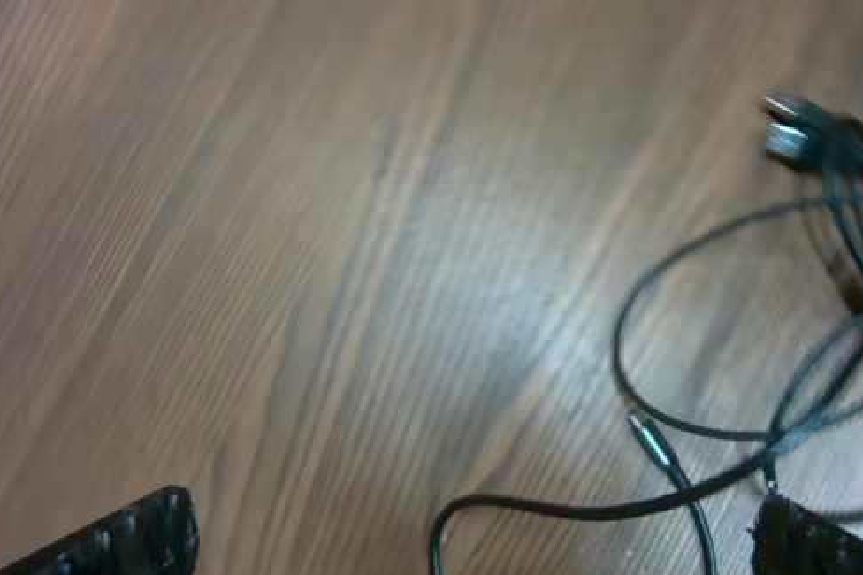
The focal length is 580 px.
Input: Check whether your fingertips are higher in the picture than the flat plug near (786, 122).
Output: no
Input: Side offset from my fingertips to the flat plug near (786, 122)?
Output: right: 153 mm
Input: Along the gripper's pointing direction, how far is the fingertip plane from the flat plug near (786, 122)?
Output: 233 mm
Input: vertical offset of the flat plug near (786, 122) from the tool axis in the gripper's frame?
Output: up: 34 mm
